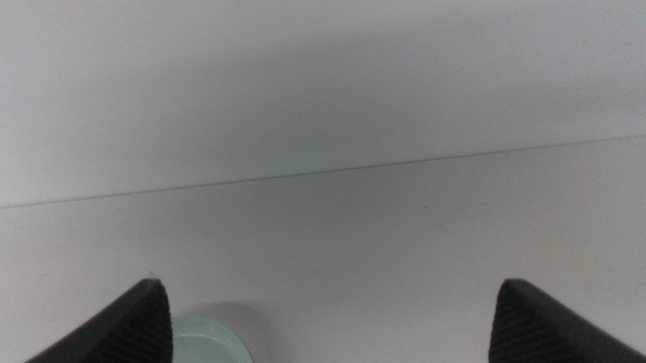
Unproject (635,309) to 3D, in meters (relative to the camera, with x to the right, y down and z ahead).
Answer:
(0.252, 0.104, 0.444)

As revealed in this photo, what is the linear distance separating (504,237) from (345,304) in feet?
0.543

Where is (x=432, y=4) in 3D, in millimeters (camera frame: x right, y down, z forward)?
(98, -159, 485)

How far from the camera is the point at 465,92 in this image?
0.554m

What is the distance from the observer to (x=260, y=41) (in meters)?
0.524

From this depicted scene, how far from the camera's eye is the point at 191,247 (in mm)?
615

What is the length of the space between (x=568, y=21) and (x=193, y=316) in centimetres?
44.6

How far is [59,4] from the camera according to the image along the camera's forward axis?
0.508 meters

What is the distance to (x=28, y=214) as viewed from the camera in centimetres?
73.4

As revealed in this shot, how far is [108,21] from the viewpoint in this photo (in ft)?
1.699

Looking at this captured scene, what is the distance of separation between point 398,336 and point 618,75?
32.7cm

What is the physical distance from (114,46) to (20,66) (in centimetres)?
11.8

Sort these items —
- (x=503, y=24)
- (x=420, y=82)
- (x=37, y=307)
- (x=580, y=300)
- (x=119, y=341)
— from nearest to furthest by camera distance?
(x=119, y=341) < (x=580, y=300) < (x=503, y=24) < (x=420, y=82) < (x=37, y=307)

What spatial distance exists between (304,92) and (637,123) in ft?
1.130

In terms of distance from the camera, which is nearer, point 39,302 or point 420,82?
point 420,82

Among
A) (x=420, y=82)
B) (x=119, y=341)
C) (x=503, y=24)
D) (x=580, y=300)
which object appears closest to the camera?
(x=119, y=341)

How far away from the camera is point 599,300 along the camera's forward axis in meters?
0.457

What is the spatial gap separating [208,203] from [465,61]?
0.343 metres

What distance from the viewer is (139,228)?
2.162 ft

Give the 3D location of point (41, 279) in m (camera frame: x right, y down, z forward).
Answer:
(-0.345, 0.120, 0.638)

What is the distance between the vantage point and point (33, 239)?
694 mm

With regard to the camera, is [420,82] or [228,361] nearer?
[228,361]

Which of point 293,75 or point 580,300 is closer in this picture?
point 580,300
